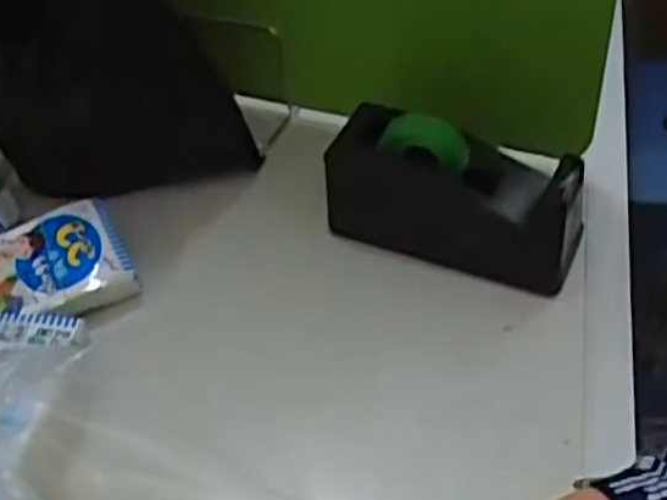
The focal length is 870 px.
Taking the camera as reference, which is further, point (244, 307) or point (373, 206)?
point (244, 307)

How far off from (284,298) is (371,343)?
0.070 meters

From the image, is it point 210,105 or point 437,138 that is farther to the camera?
point 210,105

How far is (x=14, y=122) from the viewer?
56.1 centimetres

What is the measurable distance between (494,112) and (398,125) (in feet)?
0.224

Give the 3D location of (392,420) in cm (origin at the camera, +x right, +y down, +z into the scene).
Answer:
(4.3, 12.4, 64.1)

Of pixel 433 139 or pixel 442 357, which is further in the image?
pixel 442 357

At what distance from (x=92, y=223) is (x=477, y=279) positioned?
9.57 inches

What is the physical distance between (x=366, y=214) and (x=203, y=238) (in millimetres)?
146

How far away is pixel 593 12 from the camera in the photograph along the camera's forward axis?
46.2 centimetres

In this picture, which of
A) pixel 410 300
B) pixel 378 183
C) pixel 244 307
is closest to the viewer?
pixel 378 183

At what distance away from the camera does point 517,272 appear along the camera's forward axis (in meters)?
0.522

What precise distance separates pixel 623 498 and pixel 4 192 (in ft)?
1.462

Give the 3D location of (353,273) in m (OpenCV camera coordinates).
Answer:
(0.013, 0.016, 0.583)

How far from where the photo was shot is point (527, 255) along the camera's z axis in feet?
1.700

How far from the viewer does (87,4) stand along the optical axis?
18.69 inches

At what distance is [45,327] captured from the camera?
478 millimetres

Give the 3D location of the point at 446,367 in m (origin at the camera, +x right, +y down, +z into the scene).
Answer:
(0.077, 0.080, 0.599)

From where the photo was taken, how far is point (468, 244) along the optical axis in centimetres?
52.7

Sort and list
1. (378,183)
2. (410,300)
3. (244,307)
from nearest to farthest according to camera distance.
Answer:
(378,183) → (410,300) → (244,307)

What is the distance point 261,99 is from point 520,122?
232 millimetres

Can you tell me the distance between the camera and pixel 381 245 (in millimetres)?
561

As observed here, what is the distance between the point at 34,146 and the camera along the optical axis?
579mm
